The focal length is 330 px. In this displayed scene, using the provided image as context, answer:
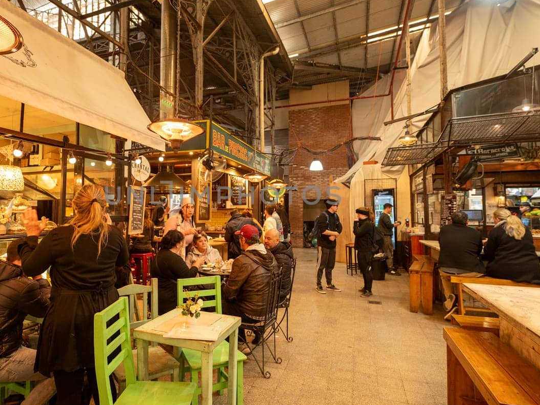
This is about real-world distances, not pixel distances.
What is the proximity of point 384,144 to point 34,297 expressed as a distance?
9828 mm

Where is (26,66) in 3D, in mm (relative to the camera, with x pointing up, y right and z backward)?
(1235, -2212, -2657)

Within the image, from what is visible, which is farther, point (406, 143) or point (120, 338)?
point (406, 143)

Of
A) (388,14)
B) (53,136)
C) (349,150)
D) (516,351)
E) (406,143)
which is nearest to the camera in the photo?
(516,351)

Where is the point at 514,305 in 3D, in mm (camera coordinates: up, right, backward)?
(-593, 1377, -2175)

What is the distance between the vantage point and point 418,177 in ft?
31.7

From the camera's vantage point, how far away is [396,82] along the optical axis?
1285 centimetres

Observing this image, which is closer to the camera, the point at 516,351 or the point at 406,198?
the point at 516,351

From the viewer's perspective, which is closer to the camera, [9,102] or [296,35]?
[9,102]

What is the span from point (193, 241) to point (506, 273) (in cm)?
428

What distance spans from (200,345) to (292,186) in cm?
1273

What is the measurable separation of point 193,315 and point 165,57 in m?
6.24

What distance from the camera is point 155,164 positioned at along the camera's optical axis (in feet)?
31.2

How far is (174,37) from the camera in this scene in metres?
7.01

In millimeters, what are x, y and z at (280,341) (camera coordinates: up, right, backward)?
(-1812, 87, -4455)

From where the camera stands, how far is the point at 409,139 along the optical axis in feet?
23.0

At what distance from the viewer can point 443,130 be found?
19.3ft

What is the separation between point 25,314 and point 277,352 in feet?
9.12

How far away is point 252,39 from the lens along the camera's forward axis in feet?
33.3

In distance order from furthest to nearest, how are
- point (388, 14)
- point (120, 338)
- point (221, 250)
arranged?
point (388, 14), point (221, 250), point (120, 338)

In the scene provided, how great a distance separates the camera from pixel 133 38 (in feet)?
32.4

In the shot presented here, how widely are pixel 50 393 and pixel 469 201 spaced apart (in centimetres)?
1056

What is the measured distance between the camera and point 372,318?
5595 millimetres
